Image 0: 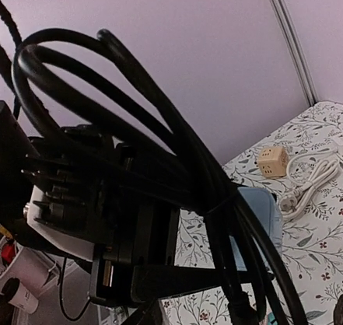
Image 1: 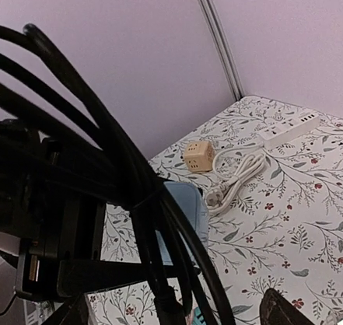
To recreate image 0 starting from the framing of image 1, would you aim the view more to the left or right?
Left
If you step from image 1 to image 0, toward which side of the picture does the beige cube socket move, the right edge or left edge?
Right edge
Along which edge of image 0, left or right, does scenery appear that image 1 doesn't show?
Left
